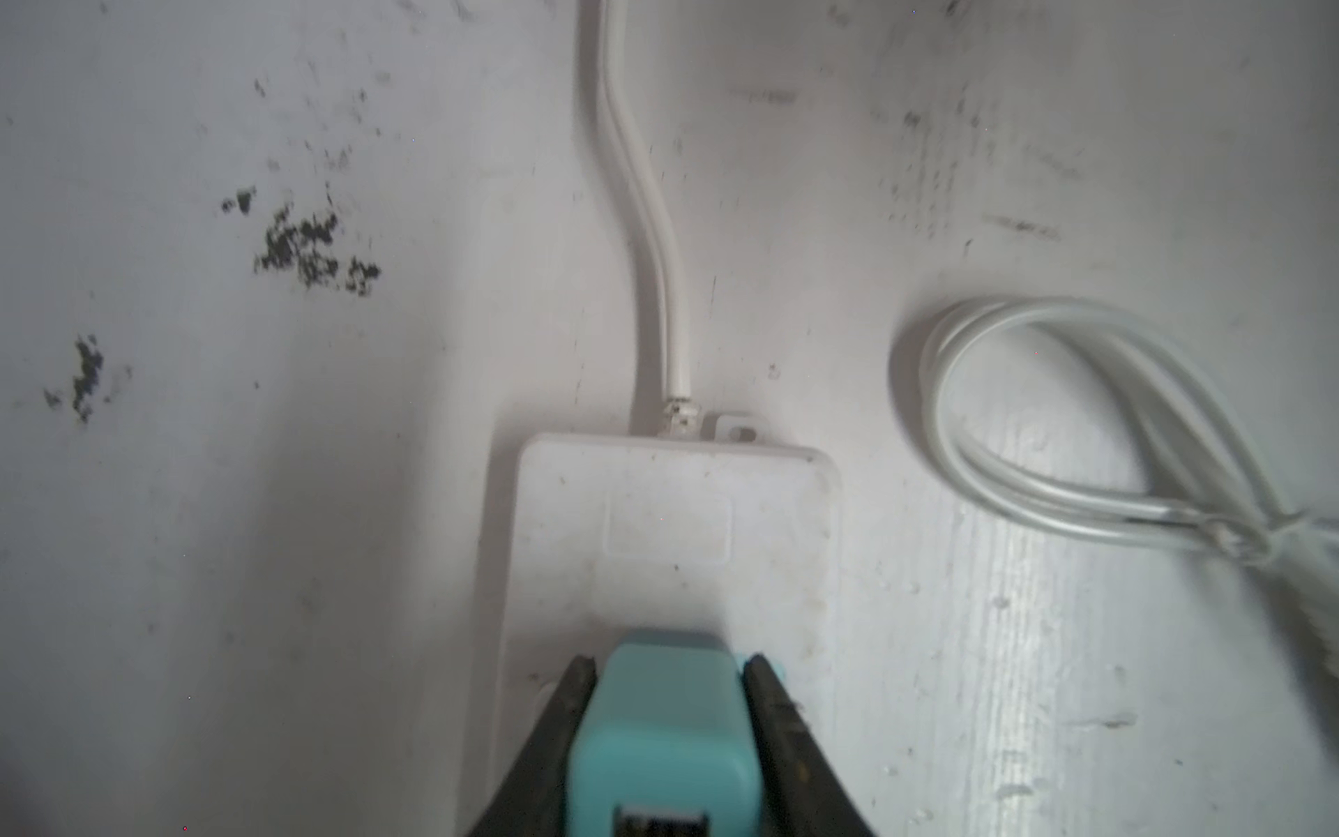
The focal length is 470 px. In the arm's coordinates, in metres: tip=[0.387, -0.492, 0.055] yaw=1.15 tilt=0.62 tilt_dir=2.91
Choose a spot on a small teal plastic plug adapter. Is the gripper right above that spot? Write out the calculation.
Small teal plastic plug adapter: at (667, 732)
Spot straight below the gripper: (662, 680)
Error right in the picture ≈ 0.004 m
Error up in the picture ≈ 0.005 m (measured in the arm's xy plane; from this camera angle, the point appears below the landing spot)
Picture right, in the arm's axes = (cos(yaw), sin(yaw)) = (cos(1.15), sin(1.15)) = (0.408, 0.913)
Picture up, in the arm's axes = (-sin(yaw), cos(yaw)) = (-0.913, 0.408)
Move = error right · picture right + error up · picture up = 0.004 · (0.408, 0.913) + 0.005 · (-0.913, 0.408) = (-0.003, 0.006) m
Target = tip + move = (0.387, -0.492) + (-0.003, 0.006) = (0.384, -0.486) m
Distance to move = √((-0.003)² + 0.006²) = 0.007 m
Lined up (within 0.02 m)? 0.007 < 0.02, so yes
